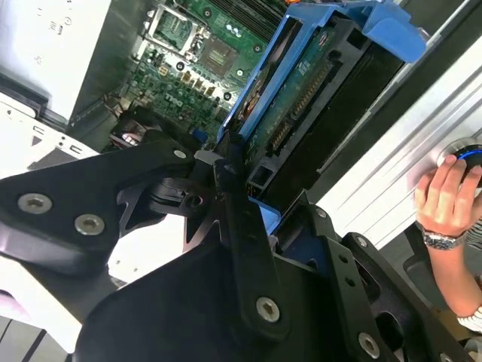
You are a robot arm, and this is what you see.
the processor chip how wide
Don't use digits.
=> four centimetres
